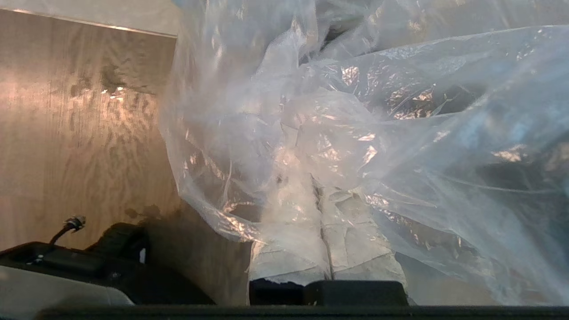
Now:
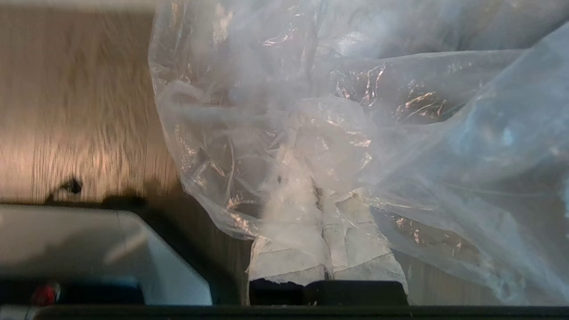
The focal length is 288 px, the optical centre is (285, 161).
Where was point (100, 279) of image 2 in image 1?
out of view
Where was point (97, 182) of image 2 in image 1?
[102, 206]
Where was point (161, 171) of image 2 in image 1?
[161, 204]
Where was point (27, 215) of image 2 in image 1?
[27, 282]
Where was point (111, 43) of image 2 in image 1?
[115, 69]
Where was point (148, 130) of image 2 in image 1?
[149, 163]
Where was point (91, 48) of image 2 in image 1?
[96, 73]
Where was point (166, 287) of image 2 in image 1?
out of view
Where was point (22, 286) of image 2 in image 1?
out of view
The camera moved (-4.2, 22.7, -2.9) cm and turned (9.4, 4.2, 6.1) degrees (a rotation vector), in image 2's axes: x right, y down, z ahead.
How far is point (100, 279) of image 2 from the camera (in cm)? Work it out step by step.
Match in image 1: out of view, so can't triangulate
Depth by eye ≈ 40.7 cm
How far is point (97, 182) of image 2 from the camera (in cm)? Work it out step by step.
Match in image 1: (102, 206)
Lens distortion: small
With the camera's turn undone = (102, 206) rotated by (-9.4, -4.2, -6.1) degrees = (70, 283)
Shift in y = 283 − 182 = 101 px
Pixels from centre = 283 − 161 = 122 px
Depth = (focal length × move down − pixels from centre × move ahead) ÷ shift = (288 × 22.7 − 122 × (-2.9)) ÷ 101 = (6537.6 − (-353.8)) ÷ 101 = 6891.4 ÷ 101 = 68.2 cm
